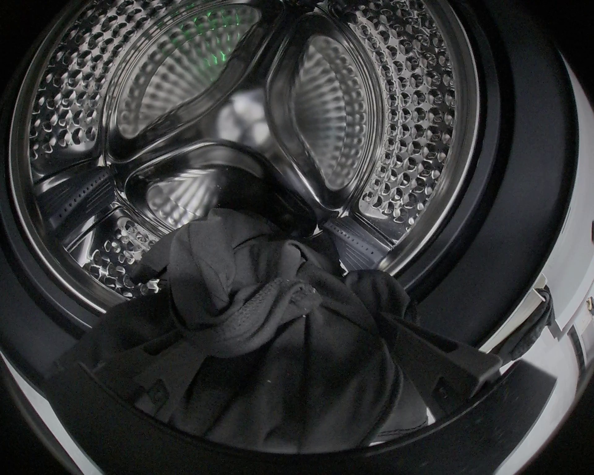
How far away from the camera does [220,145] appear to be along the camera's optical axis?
205 mm

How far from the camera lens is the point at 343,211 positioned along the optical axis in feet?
1.116

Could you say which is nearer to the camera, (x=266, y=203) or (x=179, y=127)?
(x=179, y=127)

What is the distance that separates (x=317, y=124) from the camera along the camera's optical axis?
0.234 meters

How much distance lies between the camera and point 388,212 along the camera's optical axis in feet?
0.833

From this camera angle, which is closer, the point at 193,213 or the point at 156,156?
the point at 156,156

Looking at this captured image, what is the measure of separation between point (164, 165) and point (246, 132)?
144 mm

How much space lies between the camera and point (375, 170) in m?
0.287

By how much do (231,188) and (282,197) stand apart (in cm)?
9.3

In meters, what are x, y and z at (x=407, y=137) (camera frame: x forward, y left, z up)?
(0.205, -0.183, 0.163)

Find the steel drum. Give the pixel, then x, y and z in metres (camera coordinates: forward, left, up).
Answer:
[334, 124], at (0.251, -0.069, 0.205)

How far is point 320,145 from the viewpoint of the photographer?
0.839ft

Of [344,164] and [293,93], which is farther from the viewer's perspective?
[344,164]

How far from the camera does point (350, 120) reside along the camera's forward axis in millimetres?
259

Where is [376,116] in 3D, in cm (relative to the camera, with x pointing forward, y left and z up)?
(24.1, -15.2, 22.9)

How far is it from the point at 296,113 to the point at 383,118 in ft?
0.554

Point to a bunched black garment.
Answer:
[267,334]

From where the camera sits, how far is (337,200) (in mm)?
326

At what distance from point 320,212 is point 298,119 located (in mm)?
176
